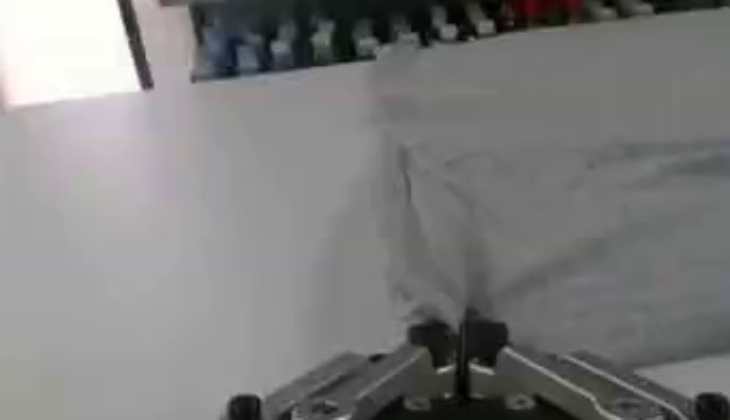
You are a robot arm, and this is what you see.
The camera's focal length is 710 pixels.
In this image, which is closer: the surface at x=604, y=320 or the surface at x=337, y=18?
=> surface at x=604, y=320
The surface at x=711, y=369 and the surface at x=232, y=206: which of them is farther from the lens?
=> surface at x=232, y=206
how far is it the surface at x=711, y=369 to the surface at x=604, y=320
(Unit: millimeters) Leave out the unit.
=> 34
Depth to the surface at x=568, y=333, please. (Unit: millimeters) Leave out the unit.
=> 219
